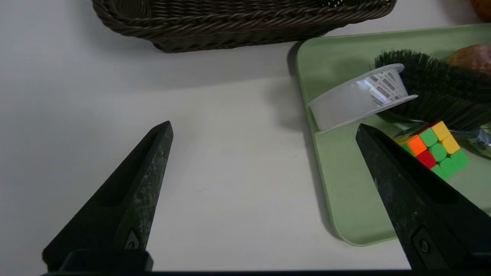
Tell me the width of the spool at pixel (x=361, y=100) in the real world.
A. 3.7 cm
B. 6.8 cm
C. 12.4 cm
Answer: A. 3.7 cm
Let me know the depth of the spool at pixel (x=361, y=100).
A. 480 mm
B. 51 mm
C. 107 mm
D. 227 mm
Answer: D. 227 mm
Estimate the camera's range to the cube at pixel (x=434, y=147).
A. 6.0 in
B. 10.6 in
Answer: B. 10.6 in
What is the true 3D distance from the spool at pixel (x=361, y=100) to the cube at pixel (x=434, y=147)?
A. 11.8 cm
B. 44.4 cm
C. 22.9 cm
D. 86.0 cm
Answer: A. 11.8 cm
